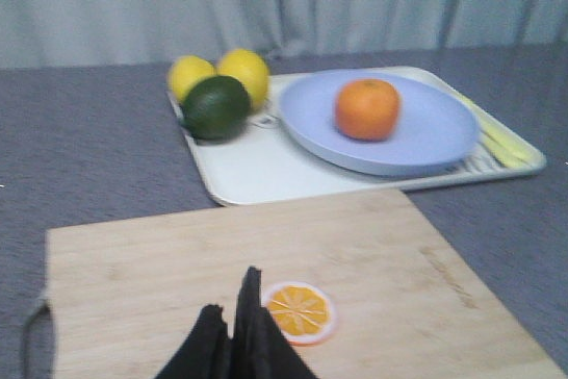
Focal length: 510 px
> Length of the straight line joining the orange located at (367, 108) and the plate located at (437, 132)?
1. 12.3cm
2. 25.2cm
1. 12.3cm
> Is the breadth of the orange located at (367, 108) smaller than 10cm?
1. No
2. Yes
2. Yes
